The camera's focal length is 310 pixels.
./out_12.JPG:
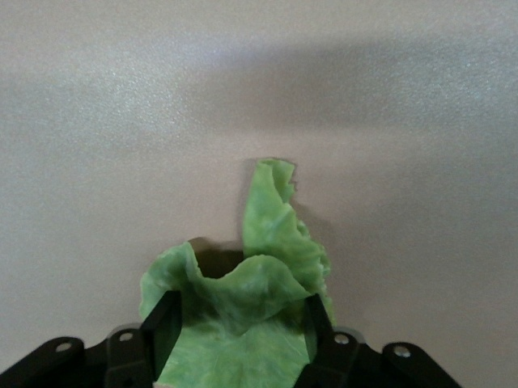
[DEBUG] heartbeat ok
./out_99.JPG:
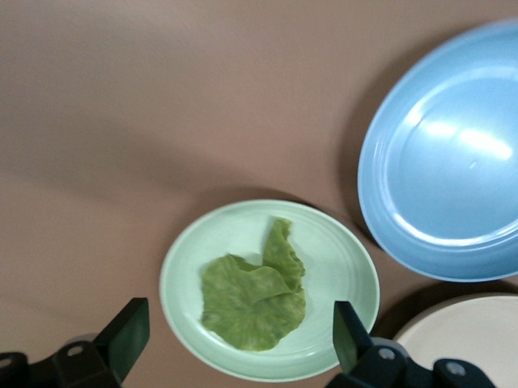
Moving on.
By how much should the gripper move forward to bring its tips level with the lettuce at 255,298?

12.1 cm

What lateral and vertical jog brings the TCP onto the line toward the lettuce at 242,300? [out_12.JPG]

Right: 0.2 cm / up: 2.0 cm

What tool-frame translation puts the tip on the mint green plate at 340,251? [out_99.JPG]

Right: 7.9 cm / up: 0.5 cm / forward: 11.2 cm

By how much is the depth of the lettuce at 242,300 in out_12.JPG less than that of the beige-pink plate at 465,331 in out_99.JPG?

17.6 cm

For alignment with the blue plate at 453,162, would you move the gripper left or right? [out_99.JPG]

Right

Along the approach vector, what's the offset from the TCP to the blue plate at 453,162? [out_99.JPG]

9.6 cm

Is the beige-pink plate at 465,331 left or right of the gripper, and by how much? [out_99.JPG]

Right: 21.4 cm

